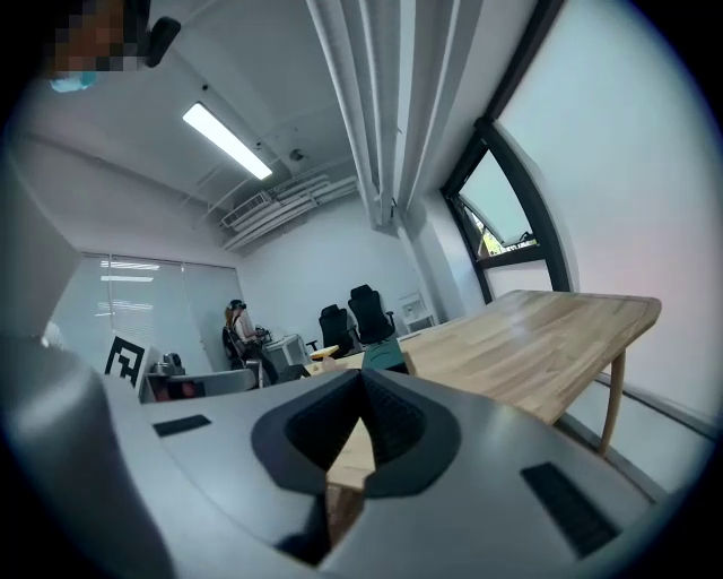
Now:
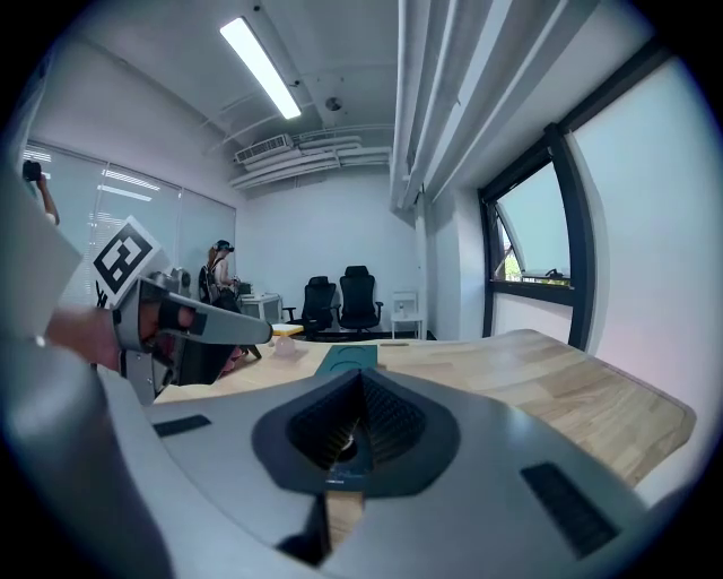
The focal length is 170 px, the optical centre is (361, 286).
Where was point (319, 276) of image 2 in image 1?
[328, 306]
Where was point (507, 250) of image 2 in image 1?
[482, 230]
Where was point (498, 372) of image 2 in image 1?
[488, 328]
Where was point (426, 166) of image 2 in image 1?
[391, 183]
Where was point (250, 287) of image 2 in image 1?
[269, 335]
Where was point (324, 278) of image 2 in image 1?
[334, 306]
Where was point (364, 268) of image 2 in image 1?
[366, 286]
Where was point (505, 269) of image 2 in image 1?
[486, 246]
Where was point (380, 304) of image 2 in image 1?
[390, 314]
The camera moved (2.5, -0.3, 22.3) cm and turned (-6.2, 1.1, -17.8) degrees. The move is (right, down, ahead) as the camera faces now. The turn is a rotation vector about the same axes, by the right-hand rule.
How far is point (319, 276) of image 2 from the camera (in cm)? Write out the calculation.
Same point in image 1: (328, 306)
Lens distortion: small
With the camera's turn undone = (328, 306) rotated by (6.2, -1.1, 17.8) degrees = (323, 276)
Parallax in x = 323 − 319 = 4 px, too small to triangulate
Depth ≈ 264.2 cm
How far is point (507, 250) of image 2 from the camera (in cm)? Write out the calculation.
Same point in image 1: (482, 230)
Lens distortion: too large to triangulate
Depth ≈ 132.0 cm
